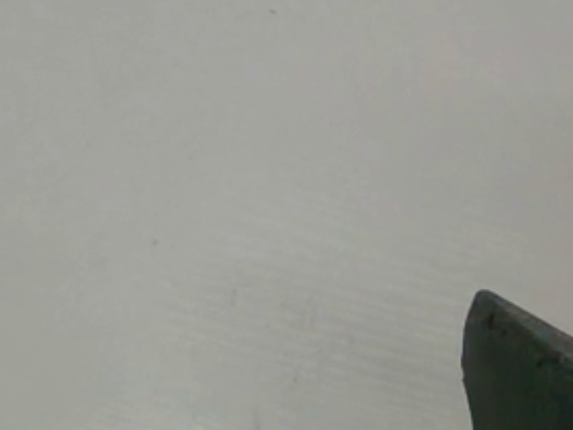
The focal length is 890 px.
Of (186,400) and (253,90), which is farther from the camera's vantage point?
(253,90)

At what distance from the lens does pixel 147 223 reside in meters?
0.351

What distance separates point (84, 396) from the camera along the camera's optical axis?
1.043 ft

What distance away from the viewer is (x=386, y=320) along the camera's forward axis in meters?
0.328

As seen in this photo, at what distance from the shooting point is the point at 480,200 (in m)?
0.350

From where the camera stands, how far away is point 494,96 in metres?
0.373

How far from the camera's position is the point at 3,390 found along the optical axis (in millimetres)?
320

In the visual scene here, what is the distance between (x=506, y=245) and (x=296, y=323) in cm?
8.5

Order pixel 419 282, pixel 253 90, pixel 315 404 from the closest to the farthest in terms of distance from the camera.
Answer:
1. pixel 315 404
2. pixel 419 282
3. pixel 253 90

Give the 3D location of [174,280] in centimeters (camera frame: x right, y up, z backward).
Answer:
(-4.4, -2.5, -33.9)

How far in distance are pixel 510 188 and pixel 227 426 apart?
0.471 feet

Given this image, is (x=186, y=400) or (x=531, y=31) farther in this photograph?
(x=531, y=31)

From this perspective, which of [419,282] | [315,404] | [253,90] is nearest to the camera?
[315,404]

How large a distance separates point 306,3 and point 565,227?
15.1 centimetres

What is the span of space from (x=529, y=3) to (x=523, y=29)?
1.5cm

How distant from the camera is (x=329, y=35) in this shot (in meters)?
0.393

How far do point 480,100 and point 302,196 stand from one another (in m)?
0.086

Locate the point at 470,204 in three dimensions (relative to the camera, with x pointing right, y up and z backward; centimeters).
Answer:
(7.0, 0.4, -35.0)

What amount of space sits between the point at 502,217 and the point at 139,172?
5.73 inches

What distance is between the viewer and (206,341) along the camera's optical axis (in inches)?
12.87

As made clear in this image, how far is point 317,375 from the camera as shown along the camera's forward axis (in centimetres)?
31.9

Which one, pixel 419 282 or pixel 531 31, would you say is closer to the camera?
pixel 419 282

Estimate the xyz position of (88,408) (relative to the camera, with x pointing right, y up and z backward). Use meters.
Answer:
(-0.072, -0.070, -0.316)
